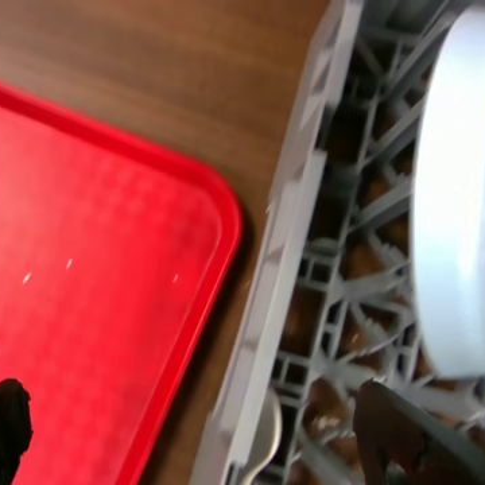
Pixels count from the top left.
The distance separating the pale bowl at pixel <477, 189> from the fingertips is 13.1 centimetres.
